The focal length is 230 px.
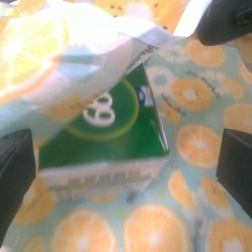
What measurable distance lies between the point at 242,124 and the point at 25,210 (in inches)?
8.85

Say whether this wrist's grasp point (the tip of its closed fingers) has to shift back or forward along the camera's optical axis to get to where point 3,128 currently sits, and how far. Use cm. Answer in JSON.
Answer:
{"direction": "back", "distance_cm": 3.0}

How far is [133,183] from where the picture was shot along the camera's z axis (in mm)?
169

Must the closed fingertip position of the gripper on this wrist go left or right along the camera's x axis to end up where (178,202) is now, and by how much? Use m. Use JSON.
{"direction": "right", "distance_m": 0.045}

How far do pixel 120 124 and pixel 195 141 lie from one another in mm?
115

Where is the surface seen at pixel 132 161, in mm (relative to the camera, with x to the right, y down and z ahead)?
(4, 20, 131)

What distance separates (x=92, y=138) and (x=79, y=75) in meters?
0.048

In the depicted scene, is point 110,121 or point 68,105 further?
point 110,121

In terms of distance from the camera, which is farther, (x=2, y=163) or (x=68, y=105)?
(x=68, y=105)

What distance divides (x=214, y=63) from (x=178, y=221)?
19.6 cm

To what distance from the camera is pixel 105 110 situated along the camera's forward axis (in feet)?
0.471

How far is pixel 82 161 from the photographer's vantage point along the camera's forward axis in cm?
12.7

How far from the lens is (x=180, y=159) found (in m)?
0.217

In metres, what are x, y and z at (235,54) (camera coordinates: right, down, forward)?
(0.139, -0.092, 0.305)

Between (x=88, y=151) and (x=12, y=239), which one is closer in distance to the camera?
(x=88, y=151)

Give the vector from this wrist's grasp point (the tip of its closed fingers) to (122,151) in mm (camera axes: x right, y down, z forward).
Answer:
(-1, 7, 18)

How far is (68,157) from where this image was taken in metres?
0.127

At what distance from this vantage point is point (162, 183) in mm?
202

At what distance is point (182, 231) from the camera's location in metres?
0.185

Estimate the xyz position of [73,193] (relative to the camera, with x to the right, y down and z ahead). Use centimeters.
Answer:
(-4.0, 5.0, 16.7)

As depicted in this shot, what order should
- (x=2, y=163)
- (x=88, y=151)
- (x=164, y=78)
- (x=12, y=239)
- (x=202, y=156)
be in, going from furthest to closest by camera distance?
(x=164, y=78) → (x=202, y=156) → (x=12, y=239) → (x=88, y=151) → (x=2, y=163)

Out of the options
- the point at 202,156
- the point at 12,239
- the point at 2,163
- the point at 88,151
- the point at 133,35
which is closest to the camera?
the point at 2,163

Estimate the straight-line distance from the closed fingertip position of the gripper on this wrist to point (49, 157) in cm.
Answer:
4.5

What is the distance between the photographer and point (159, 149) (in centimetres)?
13.7

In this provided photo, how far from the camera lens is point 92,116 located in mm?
141

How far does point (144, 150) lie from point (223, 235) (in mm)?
113

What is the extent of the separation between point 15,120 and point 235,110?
23.6cm
